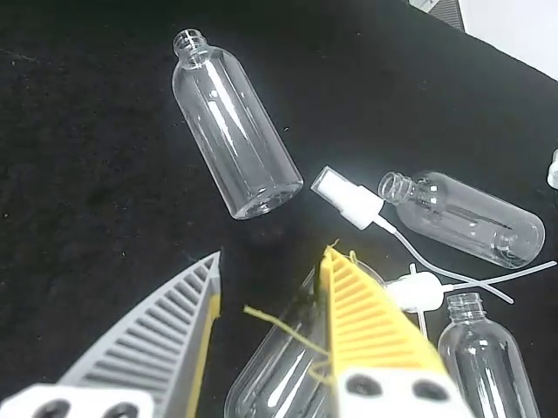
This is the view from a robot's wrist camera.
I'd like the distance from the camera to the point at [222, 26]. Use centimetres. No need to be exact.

28 cm.

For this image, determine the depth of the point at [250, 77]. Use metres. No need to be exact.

0.27 m.

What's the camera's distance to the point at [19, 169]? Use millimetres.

193 mm.

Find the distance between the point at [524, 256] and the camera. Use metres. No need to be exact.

0.26 m.

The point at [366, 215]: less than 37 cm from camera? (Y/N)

Y.

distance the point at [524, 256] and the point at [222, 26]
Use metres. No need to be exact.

0.26 m.

